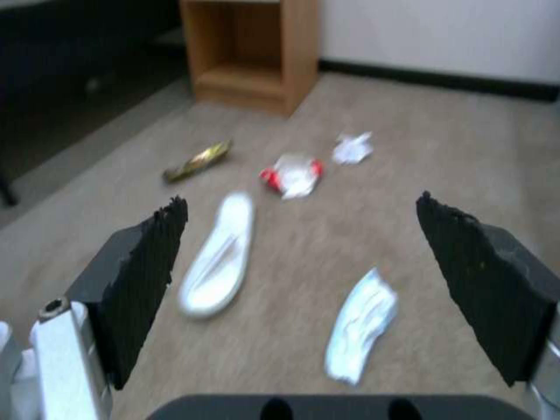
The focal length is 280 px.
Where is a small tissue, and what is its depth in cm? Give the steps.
Pixel: (351, 149)
Edges: (333, 151), (371, 146)
Size in the image = √((371 − 333)² + (151 − 146)²) = 38 px
Real size ≈ 11.2 cm
Distance = focal length × real size / size in the image = 280 × 11.2 / 38 = 82.5 cm
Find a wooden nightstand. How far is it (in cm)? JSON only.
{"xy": [251, 52], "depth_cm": 124.6}
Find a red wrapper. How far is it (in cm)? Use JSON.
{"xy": [291, 175], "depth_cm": 69.8}
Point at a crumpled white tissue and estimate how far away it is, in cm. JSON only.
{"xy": [361, 324], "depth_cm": 43.0}
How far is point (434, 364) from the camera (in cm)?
40.7
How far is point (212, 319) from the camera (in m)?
0.474
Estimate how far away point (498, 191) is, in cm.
65.8
